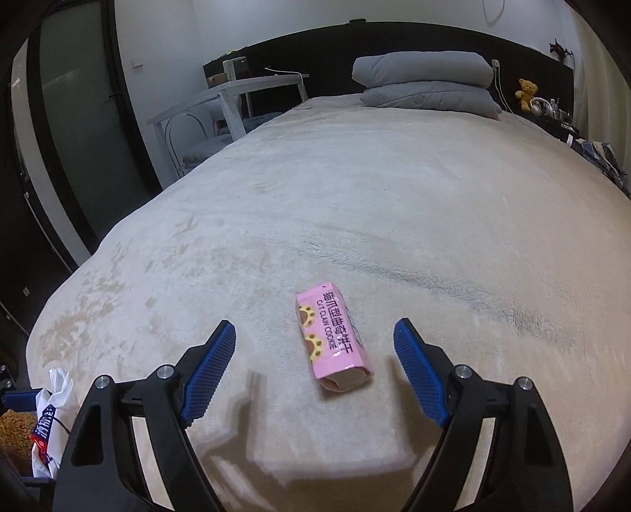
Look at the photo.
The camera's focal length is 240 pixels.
Can you measure the bed near x=394, y=197 to the cookie box near x=333, y=343?
Options: 202mm | 103mm | 394mm
Answer: 202mm
How far is the cookie box near x=333, y=343 from me, looking through this camera?
Options: 32mm | 117mm | 225mm | 61mm
Answer: 117mm
For a two-finger grasp, how wide is the cookie box near x=333, y=343?
Options: 29mm | 14mm | 60mm | 6mm
Answer: 29mm
